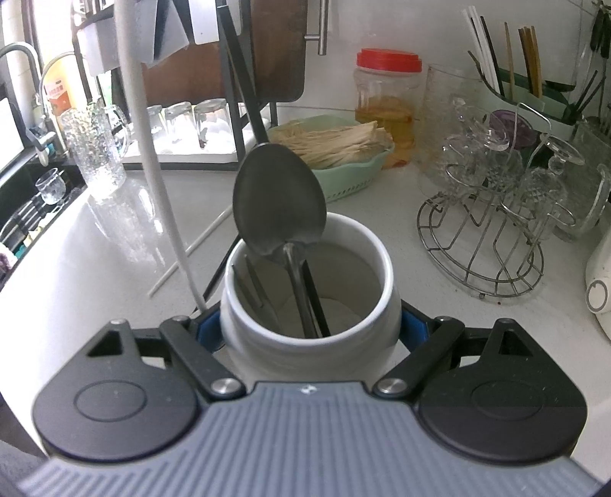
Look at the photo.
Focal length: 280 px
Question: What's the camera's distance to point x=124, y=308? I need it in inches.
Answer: 9.2 in

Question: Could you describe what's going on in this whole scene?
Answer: A black and grey gripper is positioned at a white container that holds a large metal spoon on a pale kitchen counter. Behind it are a green basket, a jar, a wire rack with glassware and various utensils. A sink with a tap is off to the left.

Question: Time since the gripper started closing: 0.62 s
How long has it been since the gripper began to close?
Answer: It has been 0.62 s since the gripper started closing.

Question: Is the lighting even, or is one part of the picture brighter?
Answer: The left side is brighter, with light reflecting off the counter there.

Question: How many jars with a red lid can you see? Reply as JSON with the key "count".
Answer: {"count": 1}

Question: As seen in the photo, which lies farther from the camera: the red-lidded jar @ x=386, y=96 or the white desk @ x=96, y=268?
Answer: The red-lidded jar

